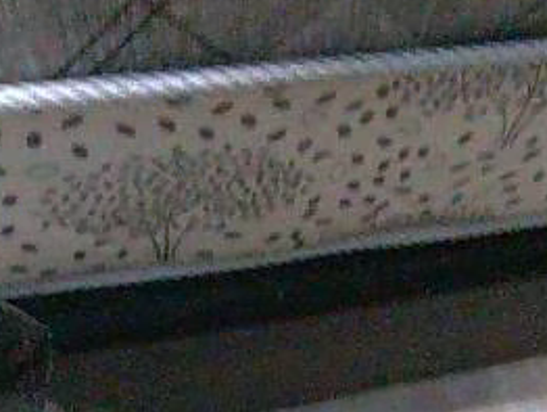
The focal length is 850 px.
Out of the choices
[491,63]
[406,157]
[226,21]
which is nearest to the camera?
[226,21]

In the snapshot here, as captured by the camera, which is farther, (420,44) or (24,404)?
(420,44)

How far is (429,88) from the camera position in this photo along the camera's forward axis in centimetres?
32.6

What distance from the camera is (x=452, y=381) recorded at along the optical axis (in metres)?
0.640

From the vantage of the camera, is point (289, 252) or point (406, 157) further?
point (289, 252)

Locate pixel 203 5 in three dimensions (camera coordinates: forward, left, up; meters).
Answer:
(0.271, 0.022, 0.061)

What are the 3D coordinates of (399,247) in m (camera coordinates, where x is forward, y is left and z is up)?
(0.459, -0.068, -0.023)

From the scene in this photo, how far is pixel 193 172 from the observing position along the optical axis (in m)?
0.340

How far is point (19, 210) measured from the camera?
0.334 m

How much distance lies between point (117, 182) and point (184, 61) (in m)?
0.071

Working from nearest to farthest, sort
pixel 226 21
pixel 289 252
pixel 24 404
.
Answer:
pixel 24 404 < pixel 226 21 < pixel 289 252

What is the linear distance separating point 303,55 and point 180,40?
43 mm

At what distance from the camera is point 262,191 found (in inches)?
14.41

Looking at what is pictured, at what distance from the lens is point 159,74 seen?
28.3 cm

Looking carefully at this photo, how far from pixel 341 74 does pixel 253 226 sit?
116 millimetres

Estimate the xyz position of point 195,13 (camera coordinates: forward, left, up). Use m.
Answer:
(0.272, 0.024, 0.059)

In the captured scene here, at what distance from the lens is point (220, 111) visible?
309 millimetres

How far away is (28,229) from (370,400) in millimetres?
352

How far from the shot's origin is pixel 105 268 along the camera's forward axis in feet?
1.295

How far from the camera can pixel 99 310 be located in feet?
1.357

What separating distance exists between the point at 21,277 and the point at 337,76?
178 mm

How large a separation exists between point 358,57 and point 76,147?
0.104m
